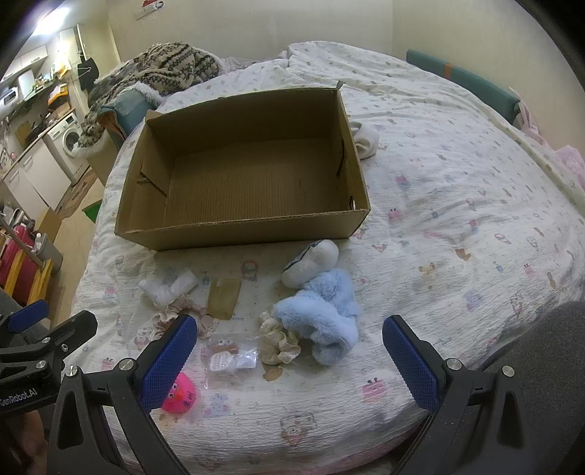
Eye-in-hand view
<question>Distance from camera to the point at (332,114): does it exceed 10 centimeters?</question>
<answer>yes</answer>
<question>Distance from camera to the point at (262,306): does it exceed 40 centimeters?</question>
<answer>no</answer>
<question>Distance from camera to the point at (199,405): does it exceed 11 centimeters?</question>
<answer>yes</answer>
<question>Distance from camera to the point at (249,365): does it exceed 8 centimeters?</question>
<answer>yes</answer>
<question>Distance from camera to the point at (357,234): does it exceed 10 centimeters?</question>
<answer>yes</answer>
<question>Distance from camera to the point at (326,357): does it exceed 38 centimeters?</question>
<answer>no</answer>
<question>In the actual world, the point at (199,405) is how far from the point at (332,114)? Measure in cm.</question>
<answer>38.8 centimeters</answer>
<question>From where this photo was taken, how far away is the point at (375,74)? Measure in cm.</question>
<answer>80.2 centimeters</answer>
